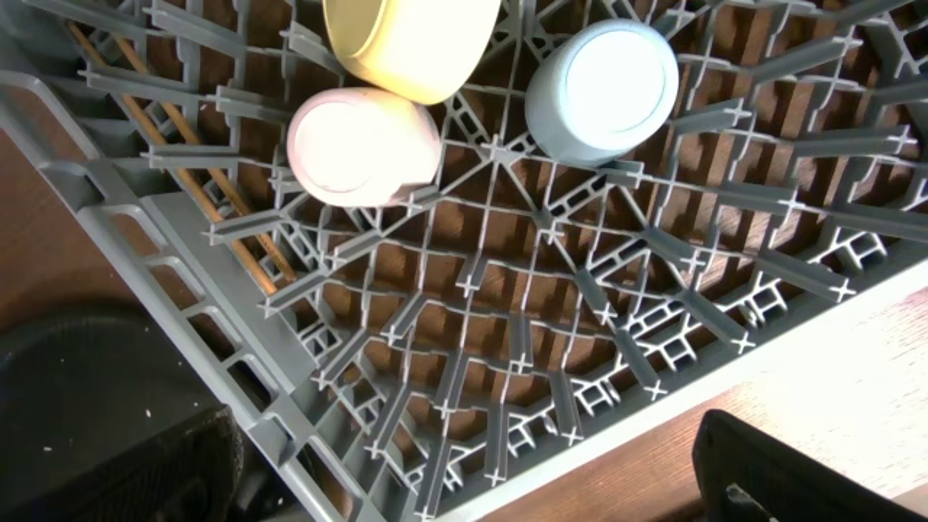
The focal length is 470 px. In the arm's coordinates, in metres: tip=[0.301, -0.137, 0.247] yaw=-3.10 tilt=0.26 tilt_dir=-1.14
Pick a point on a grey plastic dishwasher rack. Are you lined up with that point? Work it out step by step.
Grey plastic dishwasher rack: at (326, 413)
Where the gripper would land: (497, 243)
Error right in the picture: about -0.121 m
Error up in the picture: about -0.122 m
Picture right, in the arm's axes = (cos(yaw), sin(yaw)) = (cos(-3.10), sin(-3.10)) = (-0.999, -0.042)
Picture up, in the arm's axes = (-sin(yaw), cos(yaw)) = (0.042, -0.999)
Move = error right * picture right + error up * picture up = -0.121 * (-0.999, -0.042) + (-0.122) * (0.042, -0.999) = (0.116, 0.127) m
Target = tip + move = (0.301, -0.137) + (0.116, 0.127) = (0.417, -0.010) m
Distance to move = sqrt(0.116^2 + 0.127^2) = 0.172 m
Lined up (within 0.02 m)? 0.172 >= 0.02, so no
